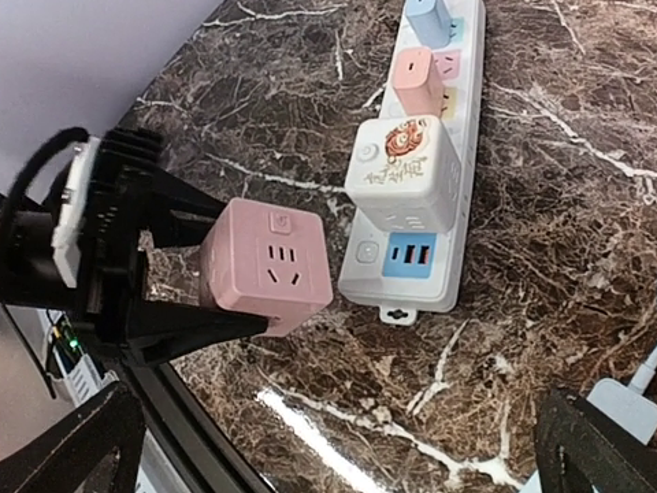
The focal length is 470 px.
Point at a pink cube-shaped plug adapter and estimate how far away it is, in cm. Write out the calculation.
Pixel: (266, 266)
Edges: (201, 267), (327, 267)
Size in the image = 327 − 201 = 126 px
Actual size ≈ 7.1 cm
Depth = focal length × actual size / size in the image = 470 × 7.1 / 126 = 26.5 cm
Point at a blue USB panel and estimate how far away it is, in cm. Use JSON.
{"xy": [408, 256], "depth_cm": 30.4}
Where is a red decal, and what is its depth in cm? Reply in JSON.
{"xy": [405, 140], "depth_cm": 27.8}
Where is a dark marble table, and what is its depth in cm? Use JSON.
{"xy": [626, 28], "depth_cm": 34.5}
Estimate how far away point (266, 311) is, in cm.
24.3
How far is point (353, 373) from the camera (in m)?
0.31
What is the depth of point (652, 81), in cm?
31.0
